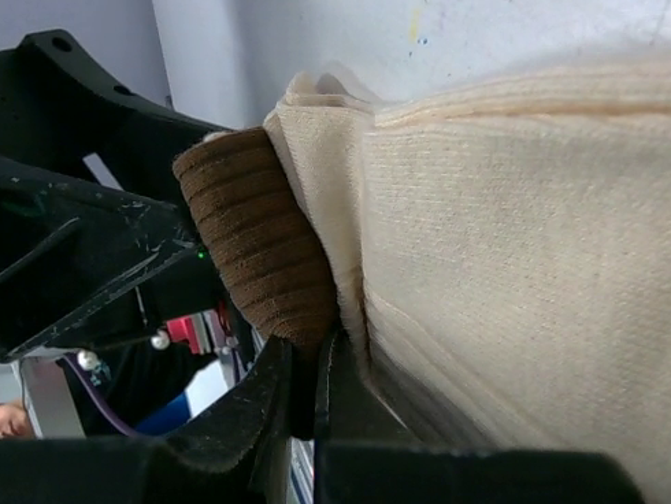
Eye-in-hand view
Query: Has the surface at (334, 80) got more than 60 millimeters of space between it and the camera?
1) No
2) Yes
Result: 2
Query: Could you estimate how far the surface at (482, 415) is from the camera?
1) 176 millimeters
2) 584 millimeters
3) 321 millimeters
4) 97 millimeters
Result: 4
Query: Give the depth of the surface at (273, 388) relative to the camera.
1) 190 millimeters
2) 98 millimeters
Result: 2
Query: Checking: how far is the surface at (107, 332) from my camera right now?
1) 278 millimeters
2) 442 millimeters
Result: 2
